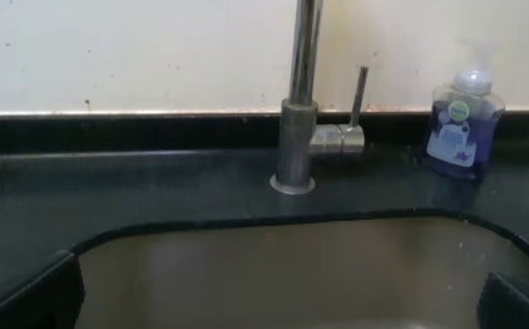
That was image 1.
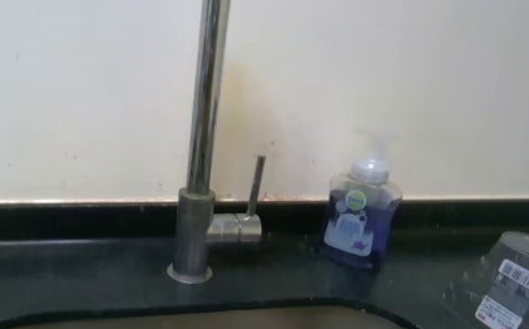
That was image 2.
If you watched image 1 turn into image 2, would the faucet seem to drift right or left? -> left
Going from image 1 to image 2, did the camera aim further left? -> no
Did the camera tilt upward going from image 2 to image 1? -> no
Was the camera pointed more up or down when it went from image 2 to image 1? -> down
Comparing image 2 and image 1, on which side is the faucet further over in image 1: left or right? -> right
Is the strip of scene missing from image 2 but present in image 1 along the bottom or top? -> bottom
